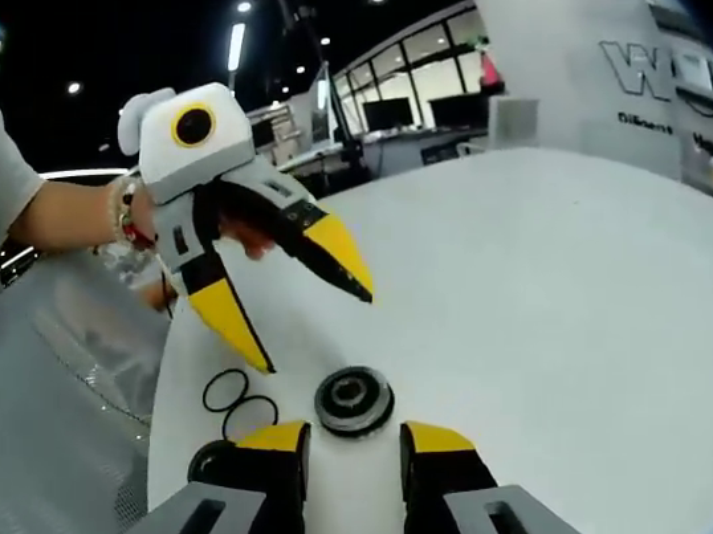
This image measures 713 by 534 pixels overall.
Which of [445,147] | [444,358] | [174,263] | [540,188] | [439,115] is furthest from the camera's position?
[439,115]

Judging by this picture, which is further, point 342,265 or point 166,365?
point 166,365

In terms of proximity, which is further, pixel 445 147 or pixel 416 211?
pixel 445 147

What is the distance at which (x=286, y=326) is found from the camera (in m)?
0.240

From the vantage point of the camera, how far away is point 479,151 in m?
1.493

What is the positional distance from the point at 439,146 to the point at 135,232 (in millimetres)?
2149

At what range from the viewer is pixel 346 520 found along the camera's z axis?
89 millimetres

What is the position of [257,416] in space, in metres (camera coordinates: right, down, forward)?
(-0.065, 0.097, 0.156)

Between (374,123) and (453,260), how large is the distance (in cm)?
261.1

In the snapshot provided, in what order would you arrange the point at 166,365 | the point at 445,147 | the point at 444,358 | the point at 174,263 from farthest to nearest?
the point at 445,147, the point at 166,365, the point at 444,358, the point at 174,263

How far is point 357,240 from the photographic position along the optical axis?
37.4 centimetres

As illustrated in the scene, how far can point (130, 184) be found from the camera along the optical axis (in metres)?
0.174

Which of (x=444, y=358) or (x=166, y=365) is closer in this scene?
(x=444, y=358)

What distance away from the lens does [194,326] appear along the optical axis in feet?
0.922

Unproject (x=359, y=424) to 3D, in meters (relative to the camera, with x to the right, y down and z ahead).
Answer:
(0.002, 0.077, 0.122)

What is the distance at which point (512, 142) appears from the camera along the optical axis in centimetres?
137.3

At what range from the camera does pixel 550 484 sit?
0.074 metres

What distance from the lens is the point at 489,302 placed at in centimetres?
20.0

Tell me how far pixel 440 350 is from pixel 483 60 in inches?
101.32

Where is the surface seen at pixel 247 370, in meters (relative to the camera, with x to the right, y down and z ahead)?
(-0.087, 0.081, 0.198)

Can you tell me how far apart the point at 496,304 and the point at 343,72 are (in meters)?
5.396

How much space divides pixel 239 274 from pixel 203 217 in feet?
0.764

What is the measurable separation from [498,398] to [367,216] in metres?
0.368
